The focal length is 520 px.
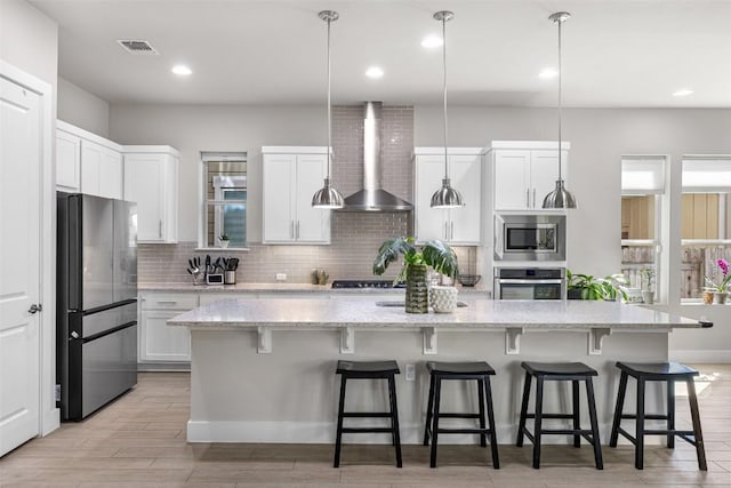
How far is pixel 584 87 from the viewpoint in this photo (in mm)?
5281

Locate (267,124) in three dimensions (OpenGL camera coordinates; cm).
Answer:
(-112, 138, -603)

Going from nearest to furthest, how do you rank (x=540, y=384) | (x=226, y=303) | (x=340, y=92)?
1. (x=540, y=384)
2. (x=226, y=303)
3. (x=340, y=92)

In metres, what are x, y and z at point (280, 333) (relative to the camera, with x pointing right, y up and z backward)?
(-0.57, -0.60, -3.54)

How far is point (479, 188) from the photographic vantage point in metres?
5.70

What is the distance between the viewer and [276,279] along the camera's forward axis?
6.05m

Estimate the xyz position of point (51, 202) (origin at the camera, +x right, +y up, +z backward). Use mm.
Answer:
(-2219, 291, -3713)

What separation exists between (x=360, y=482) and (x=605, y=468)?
150 cm

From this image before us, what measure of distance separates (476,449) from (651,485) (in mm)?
1012

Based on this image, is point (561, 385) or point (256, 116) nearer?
point (561, 385)

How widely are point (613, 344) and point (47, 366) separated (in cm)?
391

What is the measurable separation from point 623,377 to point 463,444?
3.67ft

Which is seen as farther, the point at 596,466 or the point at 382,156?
the point at 382,156

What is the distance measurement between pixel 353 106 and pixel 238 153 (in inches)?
56.8

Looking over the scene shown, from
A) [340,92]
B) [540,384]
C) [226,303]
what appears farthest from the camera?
[340,92]

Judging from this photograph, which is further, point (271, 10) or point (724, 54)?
point (724, 54)

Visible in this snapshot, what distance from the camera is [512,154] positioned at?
17.6ft

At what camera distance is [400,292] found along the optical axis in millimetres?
5367

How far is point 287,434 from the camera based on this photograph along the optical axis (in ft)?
11.6

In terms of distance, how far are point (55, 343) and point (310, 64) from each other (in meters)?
3.03

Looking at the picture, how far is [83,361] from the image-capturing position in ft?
13.0

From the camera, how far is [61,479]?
2.99 meters

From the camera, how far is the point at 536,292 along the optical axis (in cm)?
530
